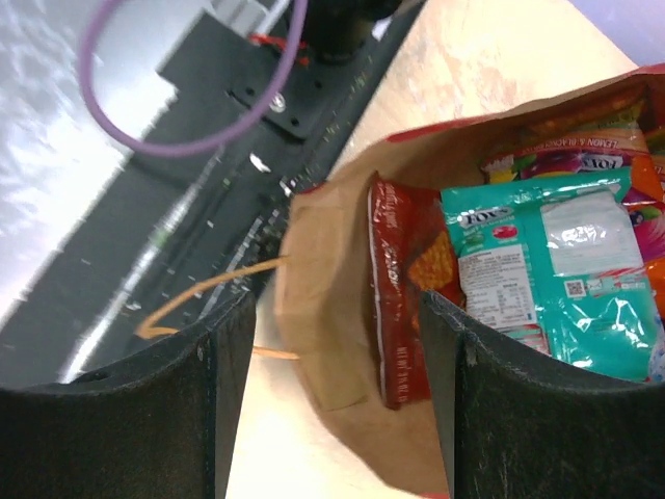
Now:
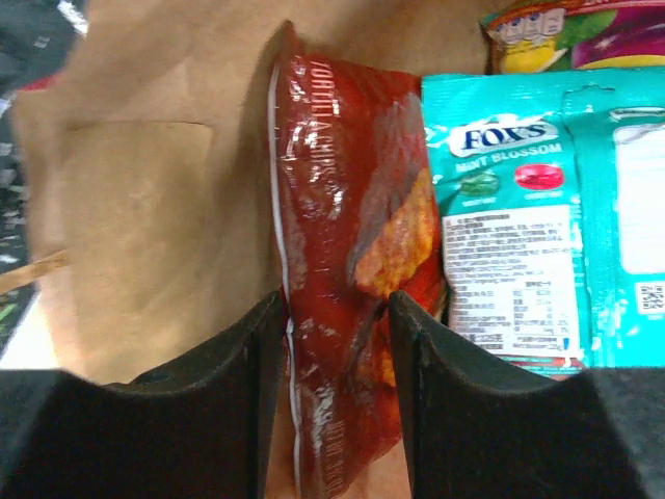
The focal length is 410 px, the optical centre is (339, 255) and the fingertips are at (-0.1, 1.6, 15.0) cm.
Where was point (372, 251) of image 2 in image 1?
[416, 264]
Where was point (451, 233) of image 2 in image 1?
[462, 265]
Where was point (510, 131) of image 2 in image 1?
[490, 213]
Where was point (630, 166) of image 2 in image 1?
[549, 223]
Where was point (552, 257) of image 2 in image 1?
[516, 271]
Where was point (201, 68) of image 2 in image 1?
[343, 187]
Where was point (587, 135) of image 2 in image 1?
[527, 211]
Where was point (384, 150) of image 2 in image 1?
[421, 220]
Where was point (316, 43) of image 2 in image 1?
[388, 178]
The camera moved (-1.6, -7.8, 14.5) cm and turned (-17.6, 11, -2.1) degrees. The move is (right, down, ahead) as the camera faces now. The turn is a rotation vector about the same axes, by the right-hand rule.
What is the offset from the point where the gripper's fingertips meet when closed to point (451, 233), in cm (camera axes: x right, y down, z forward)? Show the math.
In image 1: (462, 265)
Lens distortion: small
With the camera's turn undone = (462, 265) rotated by (17.6, -11, 2.1) degrees = (384, 141)
Parallax in y = 141 - 233 = -92 px
Pixels from centre = 141 - 255 = -114 px
Depth = (focal length * move down - pixels from centre * move ahead) / parallax = (410 * (-7.8) - (-114) * 14.5) / (-92) = (-3198 - (-1653)) / (-92) = -1545 / (-92) = 16.8 cm
Right of the camera = (x - centre x) * depth / focal length = (451 - 339) * 16.8 / 410 = 4.6 cm
Down from the camera = (y - centre y) * depth / focal length = (233 - 255) * 16.8 / 410 = -0.9 cm
Offset = (right, down, depth) - fingertips = (4.6, -0.9, 16.8) - (-0.1, 1.6, 15.0) = (4.7, -2.5, 1.8) cm
Is that point where the fingertips would close? no
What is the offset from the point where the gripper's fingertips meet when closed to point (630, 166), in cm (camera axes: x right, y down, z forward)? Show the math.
In image 1: (549, 223)
Lens distortion: small
With the camera's turn undone = (549, 223) rotated by (17.6, -11, 2.1) degrees = (471, 103)
Parallax in x = 471 - 630 = -159 px
Pixels from centre = 471 - 339 = 132 px
Depth = (focal length * move right - pixels from centre * move ahead) / parallax = (410 * (-1.6) - 132 * 14.5) / (-159) = (-656 - 1914) / (-159) = -2570 / (-159) = 16.2 cm
Right of the camera ≈ 11.7 cm
Down from the camera ≈ -3.5 cm
Offset = (right, down, depth) - fingertips = (11.7, -3.5, 16.2) - (-0.1, 1.6, 15.0) = (11.8, -5.1, 1.2) cm
Is that point where the fingertips would close? no
